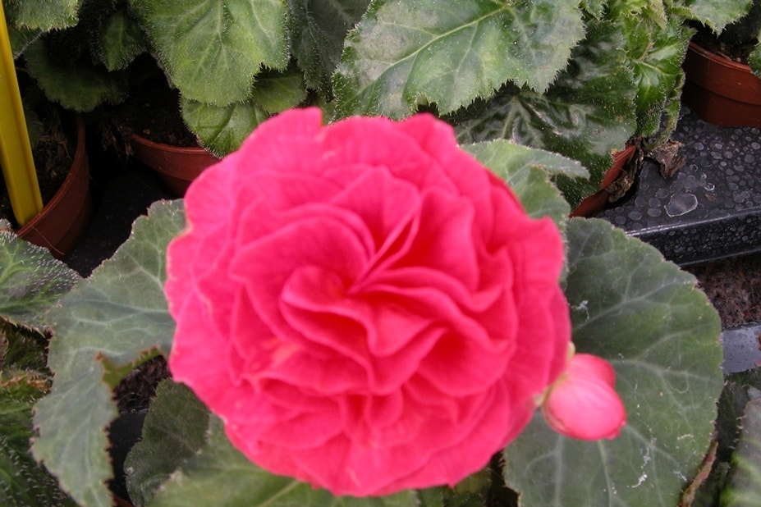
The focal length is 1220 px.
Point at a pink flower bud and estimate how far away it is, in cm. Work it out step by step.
Location: (585, 399)
Endpoints: (581, 354), (589, 439)
Apparent size = sqrt((589 - 581)^2 + (439 - 354)^2) = 85 px
Physical size: about 2.1 cm
Distance = focal length * physical size / apparent size = 1220 * 2.1 / 85 = 30.1 cm
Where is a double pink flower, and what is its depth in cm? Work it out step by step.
Location: (374, 308)
Endpoints: (185, 213), (623, 422)
Apparent size = sqrt((623 - 185)^2 + (422 - 213)^2) = 485 px
Physical size: about 11.0 cm
Distance = focal length * physical size / apparent size = 1220 * 11.0 / 485 = 27.7 cm
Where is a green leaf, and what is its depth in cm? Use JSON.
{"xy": [657, 404], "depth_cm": 36.2}
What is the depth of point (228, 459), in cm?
32.7
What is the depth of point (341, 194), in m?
0.280
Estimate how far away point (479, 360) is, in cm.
27.4
